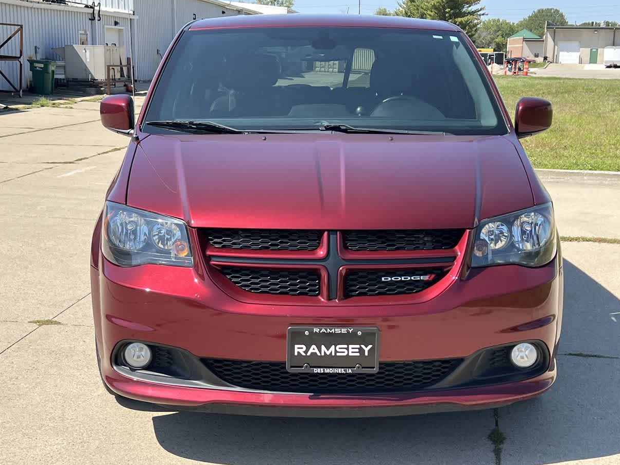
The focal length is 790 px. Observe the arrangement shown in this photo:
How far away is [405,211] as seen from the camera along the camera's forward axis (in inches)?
114

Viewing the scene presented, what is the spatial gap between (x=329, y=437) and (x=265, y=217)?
1010mm

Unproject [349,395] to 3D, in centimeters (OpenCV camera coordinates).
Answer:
(14, 59, 286)

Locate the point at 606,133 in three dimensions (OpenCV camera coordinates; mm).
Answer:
(5309, -1771, 14152)

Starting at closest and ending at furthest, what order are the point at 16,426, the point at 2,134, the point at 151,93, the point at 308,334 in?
the point at 308,334 → the point at 16,426 → the point at 151,93 → the point at 2,134

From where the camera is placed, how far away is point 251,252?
2.86m

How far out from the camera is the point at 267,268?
2838mm

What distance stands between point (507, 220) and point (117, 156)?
31.3 ft

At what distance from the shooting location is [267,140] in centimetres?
353

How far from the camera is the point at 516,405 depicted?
11.7 ft

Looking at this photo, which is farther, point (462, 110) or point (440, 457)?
point (462, 110)

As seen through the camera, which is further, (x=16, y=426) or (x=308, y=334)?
(x=16, y=426)

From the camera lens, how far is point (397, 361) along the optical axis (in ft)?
9.29

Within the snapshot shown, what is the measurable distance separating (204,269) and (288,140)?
2.97ft

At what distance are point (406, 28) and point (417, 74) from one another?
1.34 ft

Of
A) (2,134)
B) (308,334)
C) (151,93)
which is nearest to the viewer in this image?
(308,334)

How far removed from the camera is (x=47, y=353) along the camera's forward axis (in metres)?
4.11

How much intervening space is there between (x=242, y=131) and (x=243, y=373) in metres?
1.28

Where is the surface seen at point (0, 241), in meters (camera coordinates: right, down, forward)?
(-2.48, 0.07, 6.34)

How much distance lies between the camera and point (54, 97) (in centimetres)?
2516

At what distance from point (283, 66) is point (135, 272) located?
5.79ft

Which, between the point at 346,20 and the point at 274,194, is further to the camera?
the point at 346,20

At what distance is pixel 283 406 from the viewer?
9.32 feet
